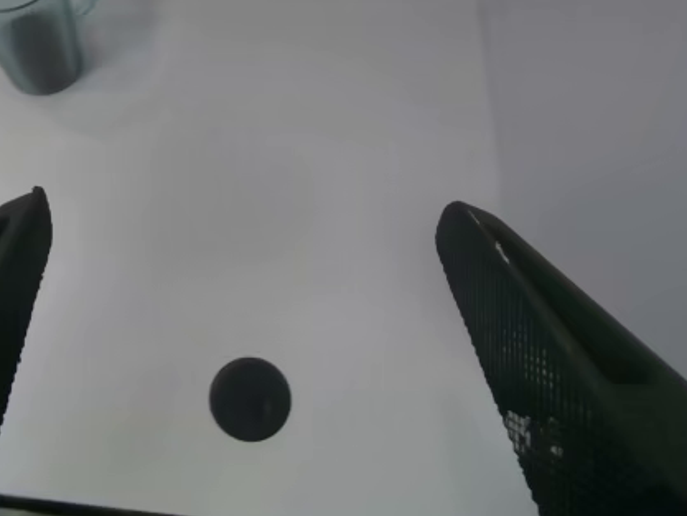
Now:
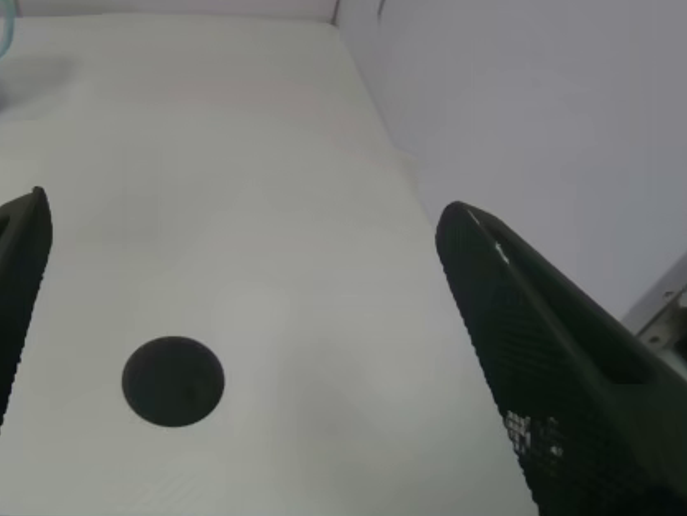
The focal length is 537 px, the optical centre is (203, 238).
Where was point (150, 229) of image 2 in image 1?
[234, 236]
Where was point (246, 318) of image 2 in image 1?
[312, 342]
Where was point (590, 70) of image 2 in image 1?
out of view
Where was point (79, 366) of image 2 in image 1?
[174, 380]
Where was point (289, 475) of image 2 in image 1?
[330, 488]
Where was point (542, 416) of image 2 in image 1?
on the gripper
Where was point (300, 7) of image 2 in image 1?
out of view
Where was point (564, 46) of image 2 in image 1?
out of view
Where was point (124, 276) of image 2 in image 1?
[210, 289]
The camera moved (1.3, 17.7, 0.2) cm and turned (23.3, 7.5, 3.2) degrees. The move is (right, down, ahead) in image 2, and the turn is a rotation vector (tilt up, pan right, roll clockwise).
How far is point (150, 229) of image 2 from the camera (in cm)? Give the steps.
Same point in image 1: (234, 236)
Lens distortion: small
Corrected for the turn = (234, 236) rotated by (-23.3, -7.5, -3.2) degrees = (169, 467)
Disparity in y = 467 - 229 = 238 px
Pixels from centre = 467 - 238 = 229 px
Depth = (focal length * move down - pixels from centre * move ahead) / disparity = (537 * 17.7 - 229 * 0.2) / 238 = (9504.9 - 45.8) / 238 = 9459.1 / 238 = 39.7 cm
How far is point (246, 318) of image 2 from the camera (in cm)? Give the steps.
Same point in image 1: (312, 342)
Lens distortion: small
Corrected for the turn = (312, 342) rotated by (-23.3, -7.5, -3.2) degrees = (266, 593)
Disparity in y = 593 - 318 = 275 px
Pixels from centre = 593 - 238 = 355 px
Depth = (focal length * move down - pixels from centre * move ahead) / disparity = (537 * 17.7 - 355 * 0.2) / 275 = (9504.9 - 71) / 275 = 9433.9 / 275 = 34.3 cm
